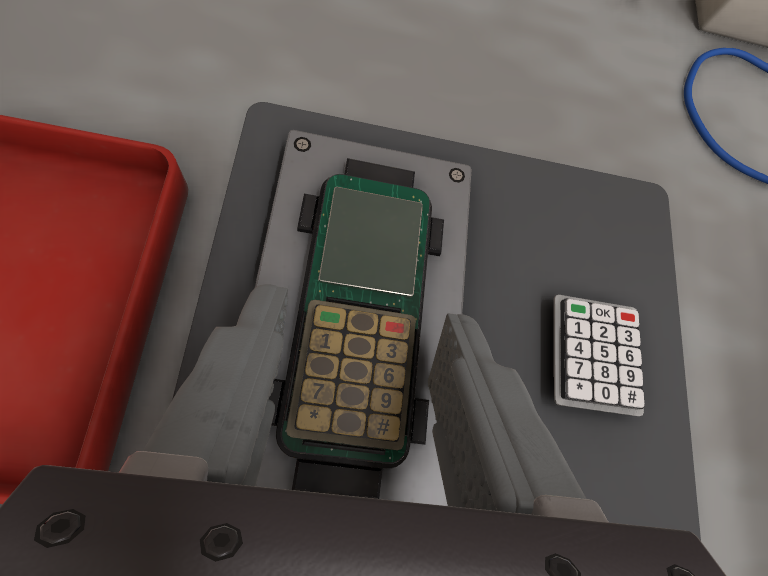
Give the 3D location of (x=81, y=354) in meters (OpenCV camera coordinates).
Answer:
(-0.113, 0.025, 0.171)

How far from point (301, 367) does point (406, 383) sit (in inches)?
1.47

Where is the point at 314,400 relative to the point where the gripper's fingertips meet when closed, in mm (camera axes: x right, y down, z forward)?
(-16, 21, 0)

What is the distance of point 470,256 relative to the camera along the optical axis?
0.213 metres

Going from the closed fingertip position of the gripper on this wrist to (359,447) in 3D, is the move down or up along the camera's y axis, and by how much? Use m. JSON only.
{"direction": "down", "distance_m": 0.037}

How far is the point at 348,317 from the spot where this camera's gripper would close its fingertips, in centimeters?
1.3

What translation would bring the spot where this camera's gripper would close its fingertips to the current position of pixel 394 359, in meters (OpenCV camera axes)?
(0.011, 0.009, 0.009)

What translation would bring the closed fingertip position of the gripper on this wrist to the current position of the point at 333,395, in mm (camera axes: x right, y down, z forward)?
(-10, 20, 2)

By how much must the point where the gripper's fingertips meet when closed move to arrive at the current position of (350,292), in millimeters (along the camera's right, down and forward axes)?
(-5, -15, 19)

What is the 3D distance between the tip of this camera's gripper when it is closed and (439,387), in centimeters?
3.0

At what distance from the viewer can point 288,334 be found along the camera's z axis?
174 mm

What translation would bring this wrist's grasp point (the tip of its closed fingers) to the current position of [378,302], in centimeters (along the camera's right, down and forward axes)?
(0.5, -1.1, 2.0)

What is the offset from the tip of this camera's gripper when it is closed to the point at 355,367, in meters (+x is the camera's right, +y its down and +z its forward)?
(-0.002, 0.011, 0.006)

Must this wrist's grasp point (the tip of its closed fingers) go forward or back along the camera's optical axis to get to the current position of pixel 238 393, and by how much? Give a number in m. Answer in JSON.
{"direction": "back", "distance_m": 0.059}

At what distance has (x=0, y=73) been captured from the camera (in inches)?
8.03

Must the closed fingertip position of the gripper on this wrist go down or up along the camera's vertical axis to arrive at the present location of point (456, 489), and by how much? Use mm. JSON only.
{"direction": "down", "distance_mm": 33}

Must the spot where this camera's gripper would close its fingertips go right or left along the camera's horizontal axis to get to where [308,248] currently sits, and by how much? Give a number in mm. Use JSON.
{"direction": "left", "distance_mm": 23}

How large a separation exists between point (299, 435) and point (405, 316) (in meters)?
0.056

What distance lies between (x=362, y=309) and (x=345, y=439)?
4.6 cm

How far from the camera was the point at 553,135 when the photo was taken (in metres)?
0.246
